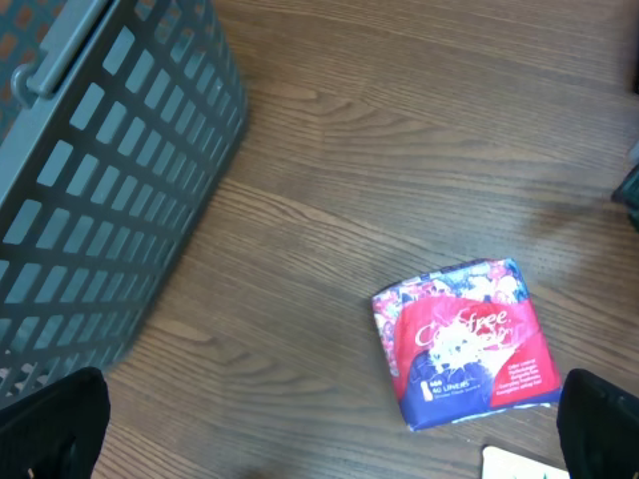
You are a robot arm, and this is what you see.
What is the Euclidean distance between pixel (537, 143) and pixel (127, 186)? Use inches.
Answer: 14.8 in
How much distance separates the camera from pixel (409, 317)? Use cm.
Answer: 36.5 cm
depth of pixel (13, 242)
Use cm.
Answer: 23.8 cm
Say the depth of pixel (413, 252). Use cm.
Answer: 42.9 cm
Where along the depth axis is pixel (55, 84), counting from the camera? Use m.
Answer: 0.200 m
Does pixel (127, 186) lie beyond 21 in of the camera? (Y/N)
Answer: N
